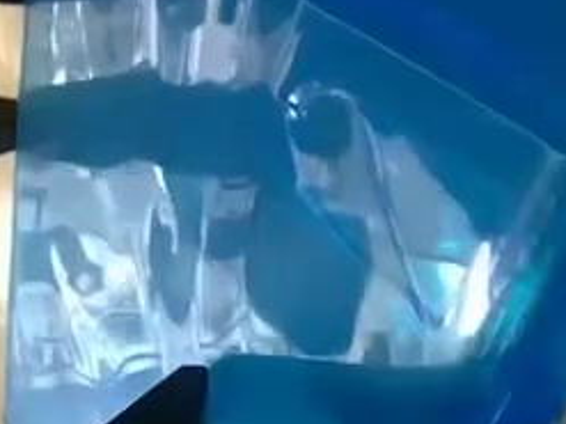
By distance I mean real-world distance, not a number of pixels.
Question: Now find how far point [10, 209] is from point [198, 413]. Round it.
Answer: Looks like 5 inches.

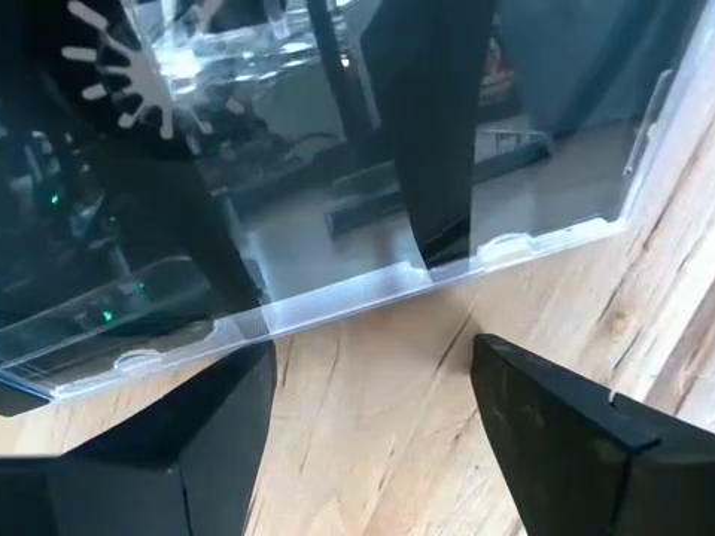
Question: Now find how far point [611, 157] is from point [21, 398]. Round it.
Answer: Looks like 5 inches.

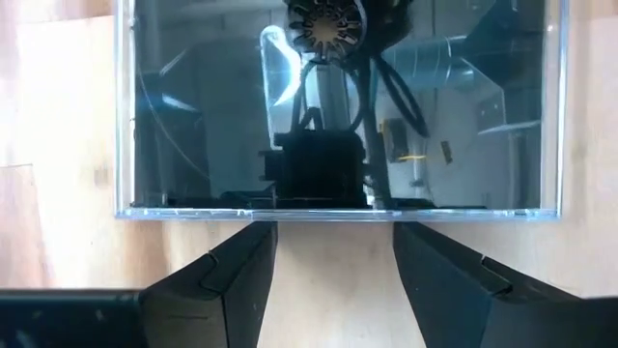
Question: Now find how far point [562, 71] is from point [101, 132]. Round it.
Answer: Looks like 7 inches.

